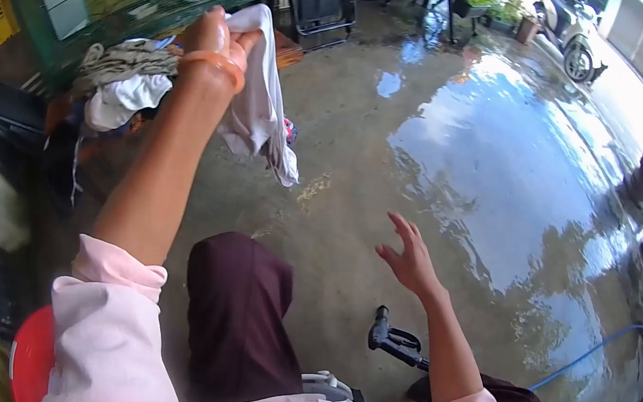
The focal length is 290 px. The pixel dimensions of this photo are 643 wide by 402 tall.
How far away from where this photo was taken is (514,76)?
1711 mm

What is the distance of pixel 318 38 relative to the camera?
1.583 metres

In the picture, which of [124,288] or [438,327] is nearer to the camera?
[124,288]

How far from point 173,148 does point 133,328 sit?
15.5 centimetres

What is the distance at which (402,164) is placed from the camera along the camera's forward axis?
1.128 m

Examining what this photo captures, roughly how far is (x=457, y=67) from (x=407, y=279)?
1.901 meters

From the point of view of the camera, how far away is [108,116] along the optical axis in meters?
0.563

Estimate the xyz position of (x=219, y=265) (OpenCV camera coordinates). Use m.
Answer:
(-0.137, 0.088, 0.369)

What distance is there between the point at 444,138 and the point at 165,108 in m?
1.653

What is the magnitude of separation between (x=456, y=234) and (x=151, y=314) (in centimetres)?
105.0

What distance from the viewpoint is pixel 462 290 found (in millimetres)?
857

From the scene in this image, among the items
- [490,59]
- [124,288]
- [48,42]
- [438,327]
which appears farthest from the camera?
[490,59]

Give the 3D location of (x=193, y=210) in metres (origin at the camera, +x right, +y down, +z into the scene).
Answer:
(-0.446, 0.036, 0.942)

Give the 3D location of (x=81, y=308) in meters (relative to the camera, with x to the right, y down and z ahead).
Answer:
(-0.180, 0.085, 0.151)

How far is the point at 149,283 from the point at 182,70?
0.197 m

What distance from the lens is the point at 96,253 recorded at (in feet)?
0.601

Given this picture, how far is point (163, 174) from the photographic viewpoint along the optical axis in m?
0.222

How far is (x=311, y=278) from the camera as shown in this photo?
0.859 meters

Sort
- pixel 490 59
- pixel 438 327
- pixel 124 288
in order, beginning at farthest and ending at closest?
pixel 490 59 > pixel 438 327 > pixel 124 288

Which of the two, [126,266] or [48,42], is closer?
[126,266]

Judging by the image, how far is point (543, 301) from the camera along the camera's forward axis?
919mm

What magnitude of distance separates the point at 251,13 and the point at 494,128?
1565 mm
